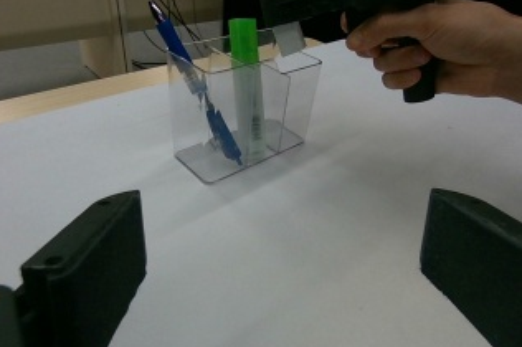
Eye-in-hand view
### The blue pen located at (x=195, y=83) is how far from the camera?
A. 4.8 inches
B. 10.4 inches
B

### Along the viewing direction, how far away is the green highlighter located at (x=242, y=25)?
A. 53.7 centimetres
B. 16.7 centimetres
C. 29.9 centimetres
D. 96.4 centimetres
C

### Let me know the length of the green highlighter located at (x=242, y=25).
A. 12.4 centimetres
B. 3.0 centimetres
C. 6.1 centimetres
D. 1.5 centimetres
A

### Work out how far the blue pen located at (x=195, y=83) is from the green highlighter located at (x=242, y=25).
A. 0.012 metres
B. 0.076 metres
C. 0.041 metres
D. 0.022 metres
B

